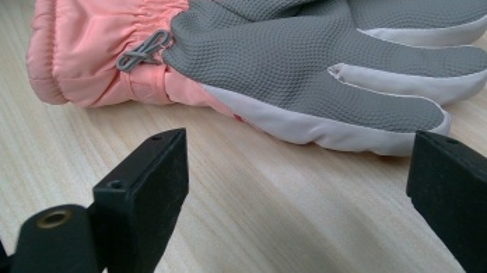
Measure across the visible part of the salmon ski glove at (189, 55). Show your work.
Real size: about 19.1 cm
Edges: (28, 55), (486, 55)
Size in the image = 486 - 28 = 458 px
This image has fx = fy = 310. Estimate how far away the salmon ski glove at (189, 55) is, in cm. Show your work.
Distance = focal length * real size / size in the image = 310 * 19.1 / 458 = 12.9 cm
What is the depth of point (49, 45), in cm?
12.7
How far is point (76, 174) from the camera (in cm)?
15.0
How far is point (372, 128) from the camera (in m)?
0.123
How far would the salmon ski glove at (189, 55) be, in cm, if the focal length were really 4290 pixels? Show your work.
Distance = focal length * real size / size in the image = 4290 * 19.1 / 458 = 178.9 cm
